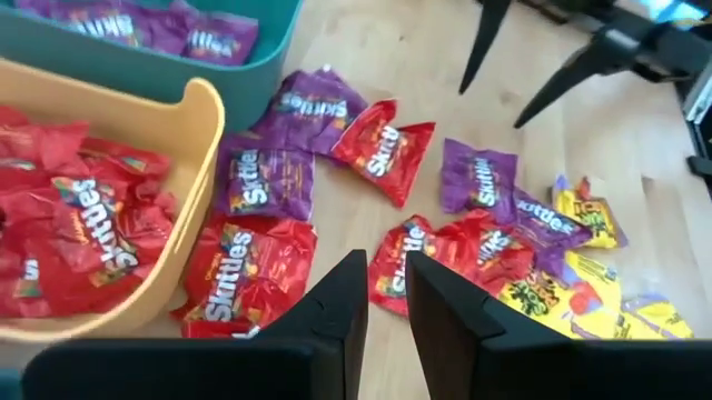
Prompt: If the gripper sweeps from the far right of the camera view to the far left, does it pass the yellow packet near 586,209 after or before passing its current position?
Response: Before

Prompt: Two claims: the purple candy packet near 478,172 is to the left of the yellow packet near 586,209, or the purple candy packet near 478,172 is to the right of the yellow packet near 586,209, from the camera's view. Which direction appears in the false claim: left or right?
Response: Right

